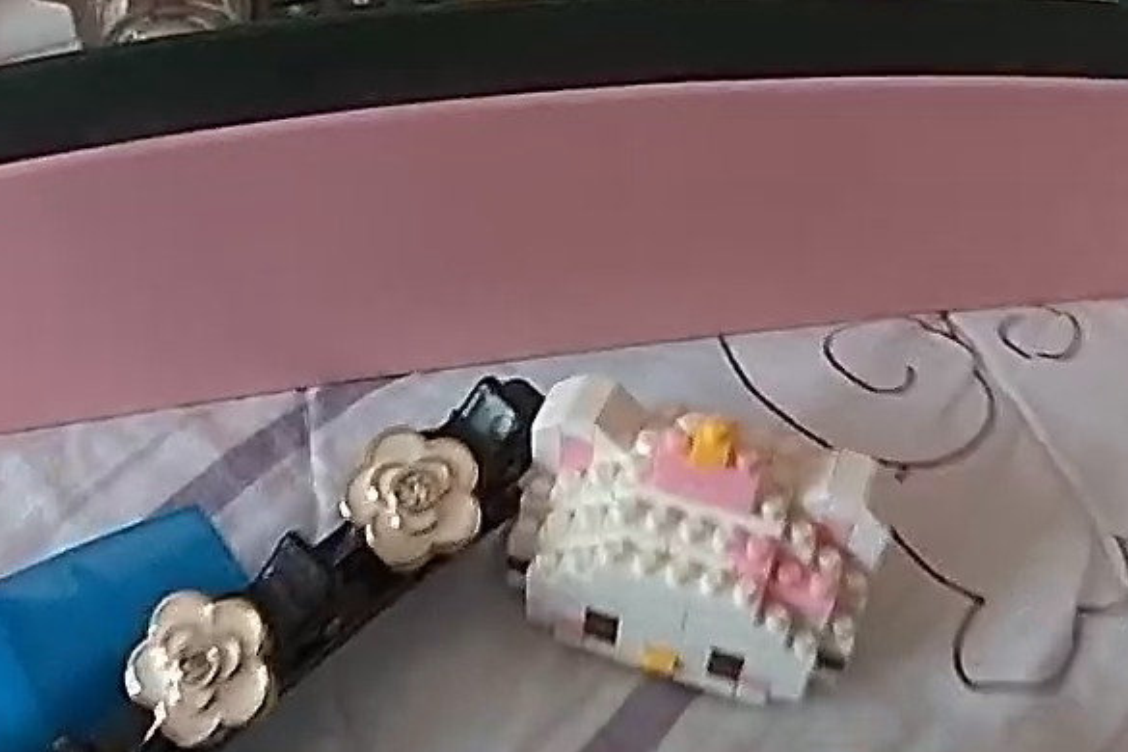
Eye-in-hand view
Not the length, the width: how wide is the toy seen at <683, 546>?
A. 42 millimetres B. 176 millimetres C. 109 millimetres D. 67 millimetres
A
